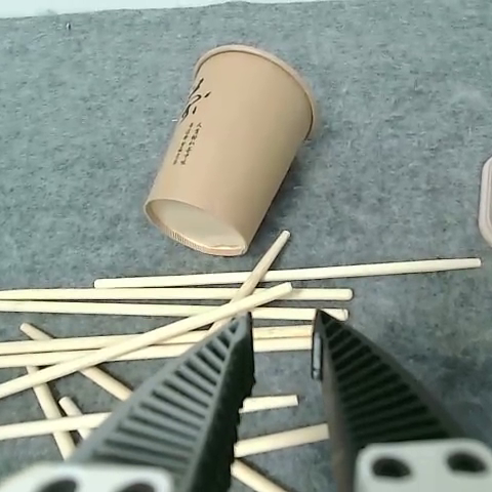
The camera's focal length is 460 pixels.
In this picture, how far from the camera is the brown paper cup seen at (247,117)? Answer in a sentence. The brown paper cup seen at (247,117) is at a depth of 20.9cm.
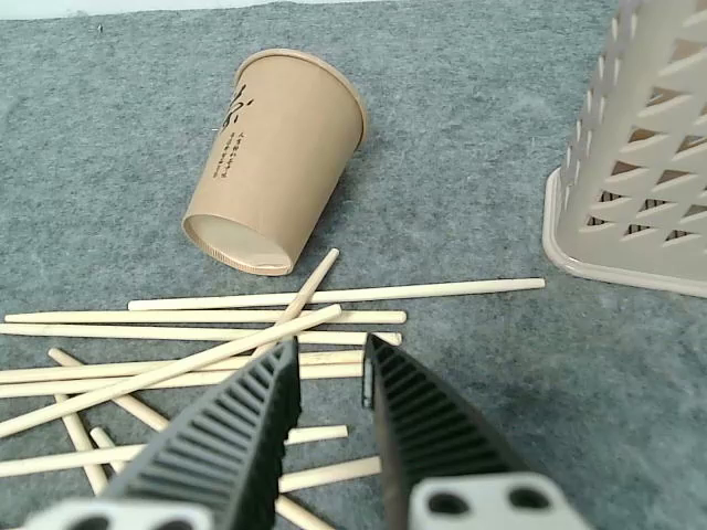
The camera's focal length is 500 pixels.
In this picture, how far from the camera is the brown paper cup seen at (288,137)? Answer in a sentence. The brown paper cup seen at (288,137) is at a depth of 20.8cm.
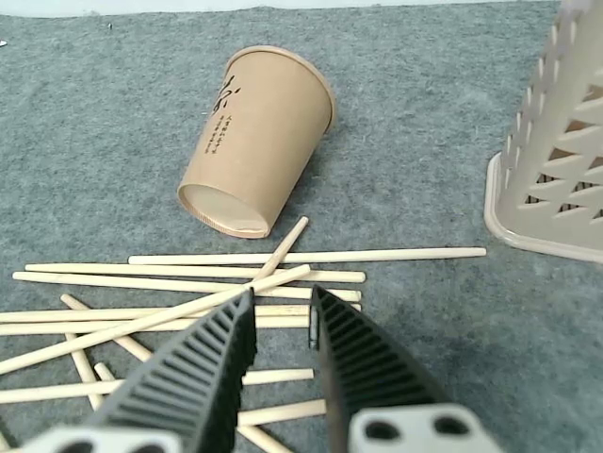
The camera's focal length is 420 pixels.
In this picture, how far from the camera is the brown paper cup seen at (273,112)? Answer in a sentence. The brown paper cup seen at (273,112) is at a depth of 21.0cm.
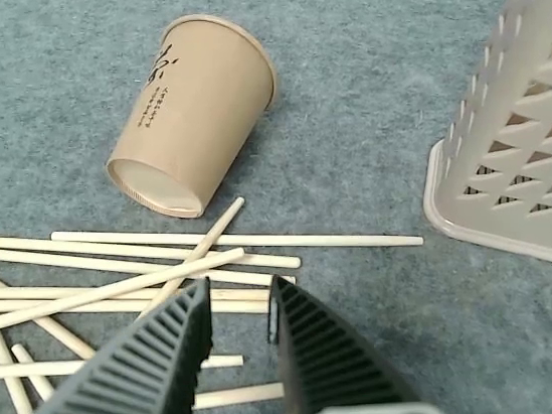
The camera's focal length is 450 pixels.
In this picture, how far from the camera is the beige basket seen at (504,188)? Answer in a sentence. The beige basket seen at (504,188) is at a depth of 18.9cm.
